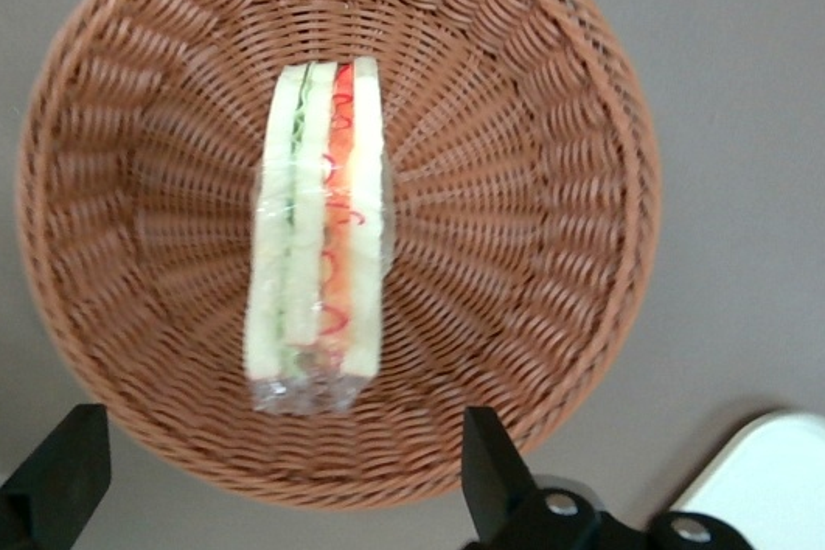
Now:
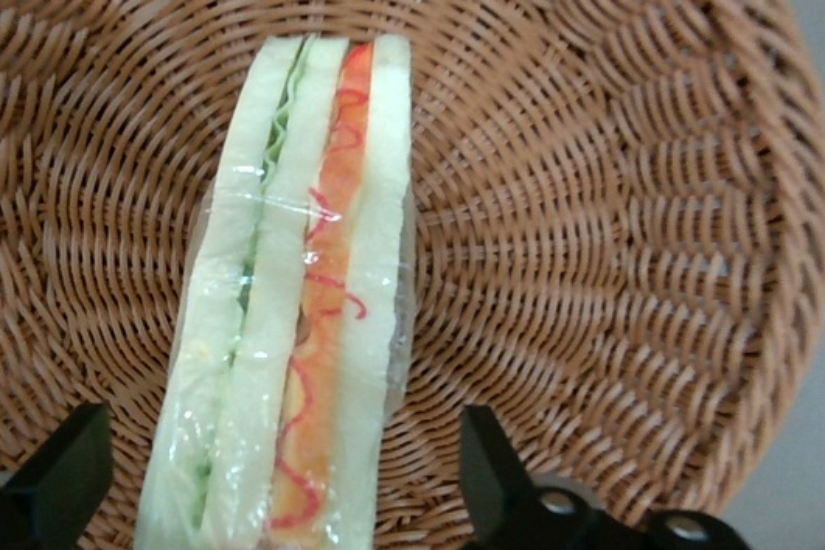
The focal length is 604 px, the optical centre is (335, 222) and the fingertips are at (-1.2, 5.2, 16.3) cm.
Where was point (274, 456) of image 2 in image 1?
[318, 300]
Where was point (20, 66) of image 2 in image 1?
[121, 102]
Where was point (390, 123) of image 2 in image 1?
[368, 112]
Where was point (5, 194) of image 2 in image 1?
[111, 192]
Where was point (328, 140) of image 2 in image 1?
[331, 125]
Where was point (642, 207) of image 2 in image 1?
[548, 155]
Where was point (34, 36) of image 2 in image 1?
[130, 81]
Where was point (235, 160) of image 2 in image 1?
[274, 143]
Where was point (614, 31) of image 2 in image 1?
[508, 40]
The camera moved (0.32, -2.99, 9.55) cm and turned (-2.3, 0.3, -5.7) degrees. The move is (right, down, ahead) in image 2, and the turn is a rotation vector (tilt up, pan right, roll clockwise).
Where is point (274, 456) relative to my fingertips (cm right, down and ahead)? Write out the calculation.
Same point in image 1: (318, 300)
Lens distortion: small
With the camera's turn undone = (318, 300) rotated by (2.3, -0.3, 5.7) degrees = (308, 273)
Disparity in y = 273 - 456 = -183 px
Pixels from centre = 273 - 222 = 51 px
Depth = (focal length × move down - pixels from centre × move ahead) / disparity = (604 × (-2.99) - 51 × 9.55) / (-183) = (-1805.96 - 487.05) / (-183) = -2293.01 / (-183) = 12.5 cm
Right of the camera = (x - centre x) × depth / focal length = (274 - 335) × 12.5 / 604 = -1.3 cm
Down from the camera = (y - centre y) × depth / focal length = (456 - 222) × 12.5 / 604 = 4.8 cm
Offset = (right, down, depth) - fingertips = (-1.3, 4.8, 12.5) - (-1.2, 5.2, 16.3) = (-0.1, -0.4, -3.8) cm
Between the fingers? maybe
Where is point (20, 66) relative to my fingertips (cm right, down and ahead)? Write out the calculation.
Same point in image 1: (121, 102)
Lens distortion: small
With the camera's turn undone = (121, 102) rotated by (2.3, -0.3, 5.7) degrees = (130, 55)
Disparity in x = 130 - 20 = 110 px
Pixels from centre = 130 - 335 = -205 px
Depth = (focal length × move right - pixels from centre × move ahead) / disparity = (604 × 0.32 - (-205) × 9.55) / 110 = (193.28 - (-1957.75)) / 110 = 2151.03 / 110 = 19.6 cm
Right of the camera = (x - centre x) × depth / focal length = (20 - 335) × 19.6 / 604 = -10.2 cm
Down from the camera = (y - centre y) × depth / focal length = (66 - 222) × 19.6 / 604 = -5.1 cm
Offset = (right, down, depth) - fingertips = (-10.2, -5.1, 19.6) - (-1.2, 5.2, 16.3) = (-9.0, -10.3, 3.3) cm
Between the fingers? no
